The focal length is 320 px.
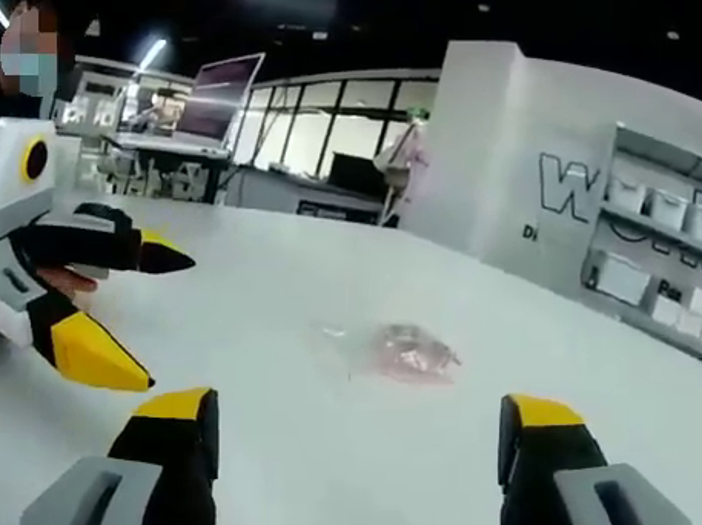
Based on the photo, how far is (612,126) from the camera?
6.200 ft

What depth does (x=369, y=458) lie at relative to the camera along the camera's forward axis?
166 millimetres

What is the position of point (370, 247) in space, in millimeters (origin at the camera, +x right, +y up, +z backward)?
(50, 36, -799)

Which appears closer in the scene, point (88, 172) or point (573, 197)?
point (573, 197)

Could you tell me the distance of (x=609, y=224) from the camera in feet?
6.365

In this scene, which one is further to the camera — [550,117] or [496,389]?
[550,117]

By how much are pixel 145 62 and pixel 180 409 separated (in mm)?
5719

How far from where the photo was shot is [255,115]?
471.5 centimetres

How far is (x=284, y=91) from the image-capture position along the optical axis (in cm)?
457.0

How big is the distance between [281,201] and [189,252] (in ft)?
6.533

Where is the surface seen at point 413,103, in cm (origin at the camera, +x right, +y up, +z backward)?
(74.1, 183.8, -339.0)

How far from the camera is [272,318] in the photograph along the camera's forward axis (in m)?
0.308

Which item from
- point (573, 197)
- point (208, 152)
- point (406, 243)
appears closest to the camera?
point (208, 152)

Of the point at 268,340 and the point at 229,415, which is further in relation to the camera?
the point at 268,340

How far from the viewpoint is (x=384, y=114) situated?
3.623m

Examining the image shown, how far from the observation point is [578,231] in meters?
2.129

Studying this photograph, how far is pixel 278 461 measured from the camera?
5.78 inches

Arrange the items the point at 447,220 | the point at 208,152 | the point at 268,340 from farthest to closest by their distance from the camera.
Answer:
1. the point at 447,220
2. the point at 208,152
3. the point at 268,340

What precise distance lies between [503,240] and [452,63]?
1.835m

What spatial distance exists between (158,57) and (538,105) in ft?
17.216

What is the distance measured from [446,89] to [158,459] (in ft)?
10.993

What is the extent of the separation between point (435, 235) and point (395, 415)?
8.942 feet

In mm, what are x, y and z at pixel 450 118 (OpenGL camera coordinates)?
(946, 1339, -2727)
